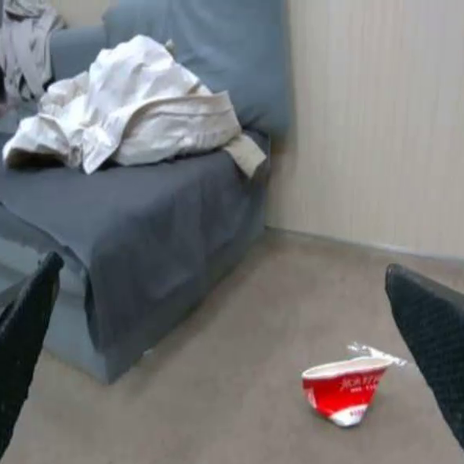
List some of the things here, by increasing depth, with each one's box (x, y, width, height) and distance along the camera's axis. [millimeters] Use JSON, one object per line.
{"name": "red crumpled paper cup", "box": [303, 357, 91, 70], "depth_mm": 678}
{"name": "white crumpled cloth", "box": [3, 35, 263, 142], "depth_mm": 921}
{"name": "blue-gray cushion", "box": [103, 0, 189, 135], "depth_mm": 1065}

